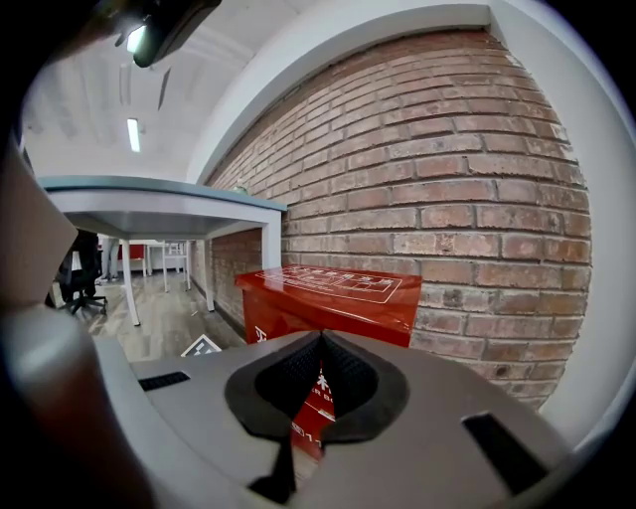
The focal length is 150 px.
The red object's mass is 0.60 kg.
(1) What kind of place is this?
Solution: It's an indoor room with a brick wall, tables and an office-style chair.
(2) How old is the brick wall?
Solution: Can't tell from the photo.
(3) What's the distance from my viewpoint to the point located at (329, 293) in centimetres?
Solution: ~20.2cm.
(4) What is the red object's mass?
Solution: 0.60 kg
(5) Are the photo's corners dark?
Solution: Yes, the corners are black, as in a fisheye view.
